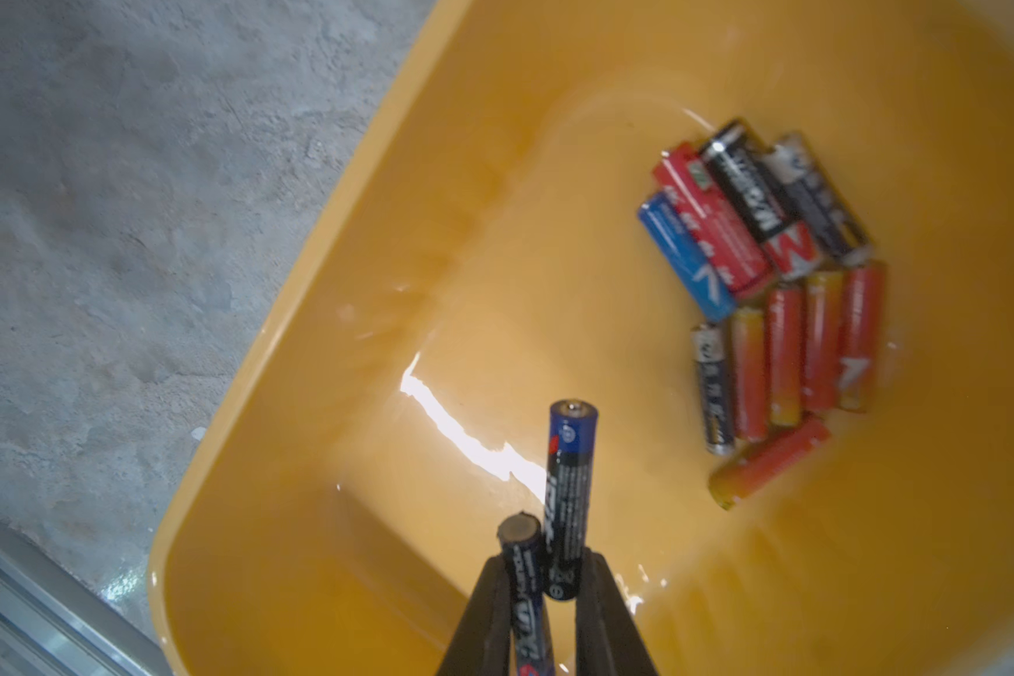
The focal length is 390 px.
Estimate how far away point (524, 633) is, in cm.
8.6
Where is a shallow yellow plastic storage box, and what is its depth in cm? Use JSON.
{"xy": [483, 291], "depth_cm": 15.3}
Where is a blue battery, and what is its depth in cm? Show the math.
Location: (658, 216)
Edge pixels: (648, 200), (725, 318)
Size in the image = sqrt((725 - 648)^2 + (318 - 200)^2) = 141 px
True size ≈ 4.5 cm
Depth = focal length * true size / size in the image = 390 * 4.5 / 141 = 12.4 cm
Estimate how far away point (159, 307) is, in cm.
18.4
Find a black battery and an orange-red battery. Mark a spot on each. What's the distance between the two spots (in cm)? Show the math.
Black battery: pixel (572, 412), depth ≈ 9.7 cm
Orange-red battery: pixel (864, 293), depth ≈ 12.5 cm
Offset across the image ≈ 10.0 cm
Depth offset = 12.5 - 9.7 = 2.8 cm
Straight-line distance = sqrt(offset across the image^2 + depth offset^2) = sqrt(10.0^2 + 2.8^2) = 10.4 cm
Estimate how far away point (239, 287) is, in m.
0.176
